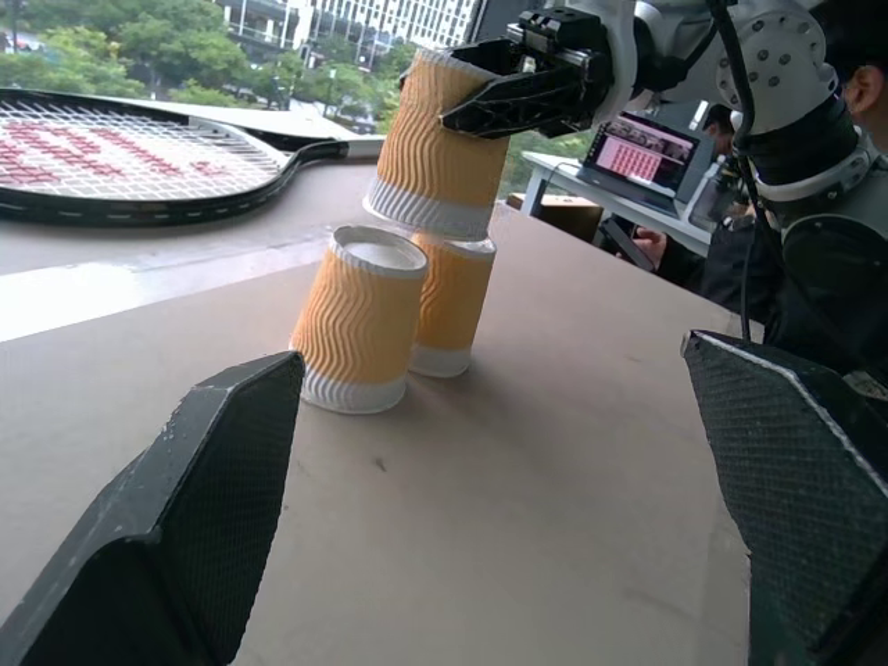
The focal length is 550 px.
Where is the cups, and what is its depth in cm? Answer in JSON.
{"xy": [357, 322], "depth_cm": 27.4}
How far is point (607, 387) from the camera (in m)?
0.419
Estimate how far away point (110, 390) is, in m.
0.248
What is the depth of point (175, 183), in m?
0.457
